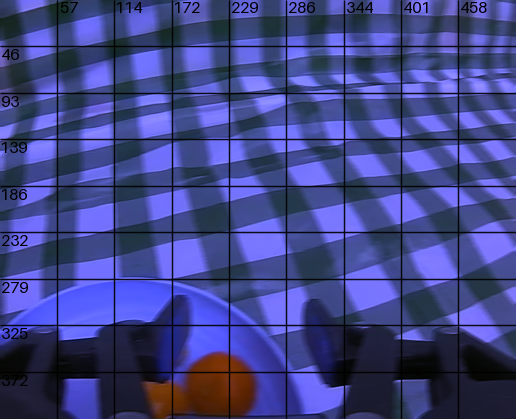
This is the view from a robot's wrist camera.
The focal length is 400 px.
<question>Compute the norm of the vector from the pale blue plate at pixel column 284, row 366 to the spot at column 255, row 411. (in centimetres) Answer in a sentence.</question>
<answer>They're about 3 cm apart.</answer>
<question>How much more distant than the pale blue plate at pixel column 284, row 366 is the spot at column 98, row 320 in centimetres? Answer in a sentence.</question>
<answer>That's about 4 cm.</answer>
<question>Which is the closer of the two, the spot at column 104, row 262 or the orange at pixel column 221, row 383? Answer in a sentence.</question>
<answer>The orange at pixel column 221, row 383 is the nearer one.</answer>
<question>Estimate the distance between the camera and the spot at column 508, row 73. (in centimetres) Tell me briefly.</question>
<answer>About 52 cm.</answer>
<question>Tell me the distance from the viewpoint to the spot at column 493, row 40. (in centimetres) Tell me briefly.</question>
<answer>Roughly 52 cm from the viewpoint.</answer>
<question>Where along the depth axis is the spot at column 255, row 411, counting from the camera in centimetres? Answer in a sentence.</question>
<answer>The camera is 20 cm from the spot at column 255, row 411.</answer>
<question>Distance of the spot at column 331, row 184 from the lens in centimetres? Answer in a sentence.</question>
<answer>That's 33 cm.</answer>
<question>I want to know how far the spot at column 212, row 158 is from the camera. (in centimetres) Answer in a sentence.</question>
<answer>Its depth is about 36 cm.</answer>
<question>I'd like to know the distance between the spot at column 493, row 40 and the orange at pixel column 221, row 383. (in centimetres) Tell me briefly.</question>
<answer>About 63 cm.</answer>
